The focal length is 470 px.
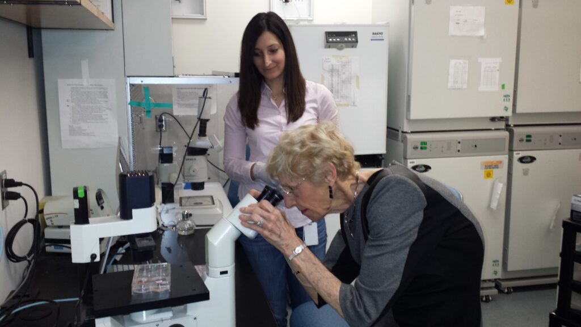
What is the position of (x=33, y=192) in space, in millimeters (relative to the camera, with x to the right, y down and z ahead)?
(-1030, 117, 1894)

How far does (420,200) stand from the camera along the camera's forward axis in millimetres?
1088

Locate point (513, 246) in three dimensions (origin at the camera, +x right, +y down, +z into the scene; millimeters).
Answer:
(1386, 516, 2936)

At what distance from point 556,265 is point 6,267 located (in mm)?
3035

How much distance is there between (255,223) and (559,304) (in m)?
2.02

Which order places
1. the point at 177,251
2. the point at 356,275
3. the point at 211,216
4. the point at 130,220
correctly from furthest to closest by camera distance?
the point at 211,216, the point at 177,251, the point at 356,275, the point at 130,220

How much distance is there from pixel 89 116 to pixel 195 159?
517 mm

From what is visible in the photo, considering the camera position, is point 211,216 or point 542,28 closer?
point 211,216

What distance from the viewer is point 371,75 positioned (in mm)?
2748

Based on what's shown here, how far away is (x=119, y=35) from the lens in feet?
6.99

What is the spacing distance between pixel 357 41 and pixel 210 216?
135cm

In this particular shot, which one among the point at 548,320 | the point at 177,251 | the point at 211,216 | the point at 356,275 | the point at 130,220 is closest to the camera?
the point at 130,220

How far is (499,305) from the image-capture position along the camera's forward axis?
2861mm

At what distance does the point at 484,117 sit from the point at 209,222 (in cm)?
181

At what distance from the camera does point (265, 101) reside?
186cm

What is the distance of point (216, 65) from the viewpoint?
3057 mm

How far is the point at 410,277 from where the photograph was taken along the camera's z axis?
1.08 meters

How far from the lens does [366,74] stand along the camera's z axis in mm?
2740

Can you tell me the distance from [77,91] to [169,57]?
0.43 m

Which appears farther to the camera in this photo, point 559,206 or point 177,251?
point 559,206

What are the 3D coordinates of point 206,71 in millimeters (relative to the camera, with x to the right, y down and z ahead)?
(-544, -596, 3057)

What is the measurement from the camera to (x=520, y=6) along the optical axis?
278 cm

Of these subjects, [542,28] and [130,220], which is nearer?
[130,220]
